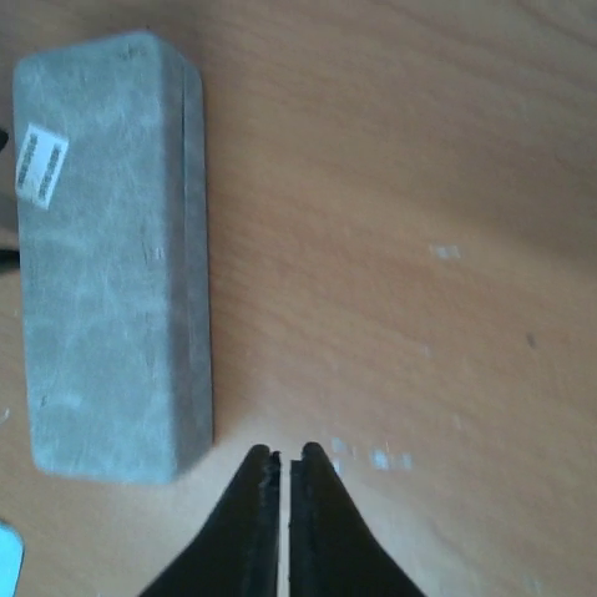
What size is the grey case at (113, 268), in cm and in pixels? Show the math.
Actual size ≈ 15.7 cm
Endpoints: (105, 39), (122, 479)
Apparent size = √((122 - 105)² + (479 - 39)²) = 440 px
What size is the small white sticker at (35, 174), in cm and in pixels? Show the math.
Actual size ≈ 2.6 cm
Endpoints: (27, 200), (49, 133)
Apparent size = √((49 - 27)² + (200 - 133)²) = 71 px
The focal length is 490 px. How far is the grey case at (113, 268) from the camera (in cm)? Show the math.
Distance = focal length · actual size / apparent size = 490 · 15.7 / 440 = 17.5 cm
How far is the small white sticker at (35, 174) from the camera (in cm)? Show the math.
Distance = focal length · actual size / apparent size = 490 · 2.6 / 71 = 17.9 cm
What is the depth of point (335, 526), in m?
0.062
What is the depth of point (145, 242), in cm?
16.8
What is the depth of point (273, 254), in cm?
19.0
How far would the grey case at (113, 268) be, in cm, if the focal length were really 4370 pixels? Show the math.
Distance = focal length · actual size / apparent size = 4370 · 15.7 / 440 = 155.9 cm
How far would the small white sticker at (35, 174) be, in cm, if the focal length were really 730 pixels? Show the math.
Distance = focal length · actual size / apparent size = 730 · 2.6 / 71 = 26.7 cm
